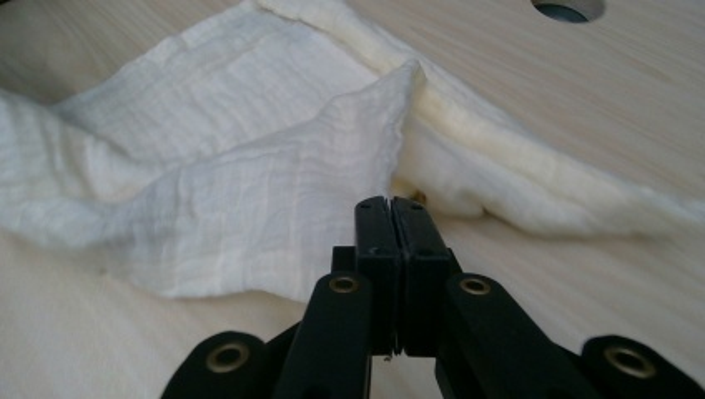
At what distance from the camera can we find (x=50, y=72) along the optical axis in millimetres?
226

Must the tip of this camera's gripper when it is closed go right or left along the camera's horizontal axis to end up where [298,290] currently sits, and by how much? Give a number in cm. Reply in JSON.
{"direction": "left", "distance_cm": 2.8}

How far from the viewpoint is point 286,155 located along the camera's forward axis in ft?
0.541

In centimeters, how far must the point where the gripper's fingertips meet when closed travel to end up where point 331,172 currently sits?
5.6

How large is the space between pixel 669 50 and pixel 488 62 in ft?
0.368

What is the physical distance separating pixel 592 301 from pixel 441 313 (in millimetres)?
113

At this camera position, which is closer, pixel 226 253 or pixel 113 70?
pixel 226 253

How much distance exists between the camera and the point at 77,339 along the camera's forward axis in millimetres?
147

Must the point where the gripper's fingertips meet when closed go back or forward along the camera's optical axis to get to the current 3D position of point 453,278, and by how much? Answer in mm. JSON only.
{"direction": "back", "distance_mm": 41}

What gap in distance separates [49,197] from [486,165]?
0.202 meters

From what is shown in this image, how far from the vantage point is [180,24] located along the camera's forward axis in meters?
0.245

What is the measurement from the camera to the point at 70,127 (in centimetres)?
18.0

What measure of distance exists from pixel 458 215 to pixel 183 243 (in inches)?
4.74

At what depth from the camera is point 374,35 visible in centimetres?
22.2

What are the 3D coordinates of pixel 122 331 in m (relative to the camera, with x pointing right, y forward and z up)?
(-0.095, 0.149, -0.055)

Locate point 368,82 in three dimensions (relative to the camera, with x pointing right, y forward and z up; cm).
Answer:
(1.0, 21.2, 6.9)

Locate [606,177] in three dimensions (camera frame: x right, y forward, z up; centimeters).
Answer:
(11.0, 15.5, 1.0)

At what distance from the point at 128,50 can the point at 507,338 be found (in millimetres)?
272

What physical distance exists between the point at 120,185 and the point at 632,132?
0.864 ft

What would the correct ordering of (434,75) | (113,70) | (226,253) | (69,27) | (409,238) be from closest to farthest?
(409,238) < (226,253) < (434,75) < (113,70) < (69,27)

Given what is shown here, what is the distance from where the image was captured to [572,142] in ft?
0.619

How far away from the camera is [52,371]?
5.59 inches

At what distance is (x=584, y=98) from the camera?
0.666 ft

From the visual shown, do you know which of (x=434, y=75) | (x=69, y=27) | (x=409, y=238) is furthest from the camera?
(x=69, y=27)

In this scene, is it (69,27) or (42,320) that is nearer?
(42,320)

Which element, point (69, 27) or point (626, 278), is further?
point (69, 27)

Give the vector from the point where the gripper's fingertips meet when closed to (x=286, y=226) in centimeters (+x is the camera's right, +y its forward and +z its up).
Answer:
(-3.5, 3.2, -0.4)
